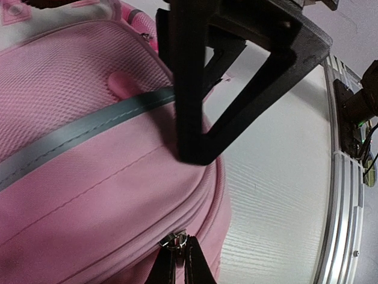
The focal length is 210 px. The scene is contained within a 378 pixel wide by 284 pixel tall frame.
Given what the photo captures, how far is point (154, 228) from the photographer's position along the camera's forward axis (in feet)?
0.26

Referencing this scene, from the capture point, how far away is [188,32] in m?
0.06

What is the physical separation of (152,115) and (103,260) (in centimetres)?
6.6

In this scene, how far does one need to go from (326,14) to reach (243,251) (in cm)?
51.3

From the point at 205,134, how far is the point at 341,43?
0.54m

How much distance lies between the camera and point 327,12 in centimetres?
33.6

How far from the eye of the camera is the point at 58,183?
0.221ft

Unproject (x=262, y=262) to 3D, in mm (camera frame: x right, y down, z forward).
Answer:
(92, 151, 216)

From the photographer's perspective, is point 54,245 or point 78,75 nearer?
point 54,245

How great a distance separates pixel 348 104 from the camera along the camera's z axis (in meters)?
0.34

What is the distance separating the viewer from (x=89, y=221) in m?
0.07

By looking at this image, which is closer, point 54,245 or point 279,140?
point 54,245

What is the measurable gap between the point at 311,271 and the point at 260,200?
0.14 meters

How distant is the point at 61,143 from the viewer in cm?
7.1

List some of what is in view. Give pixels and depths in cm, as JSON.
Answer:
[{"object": "grey strip", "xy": [86, 127], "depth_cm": 7.6}]

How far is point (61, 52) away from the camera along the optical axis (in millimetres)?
82

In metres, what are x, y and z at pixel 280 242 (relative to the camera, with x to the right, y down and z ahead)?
(0.121, 0.133, 0.231)

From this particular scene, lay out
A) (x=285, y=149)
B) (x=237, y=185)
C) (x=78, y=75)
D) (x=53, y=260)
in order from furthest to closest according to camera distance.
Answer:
(x=285, y=149) → (x=237, y=185) → (x=78, y=75) → (x=53, y=260)
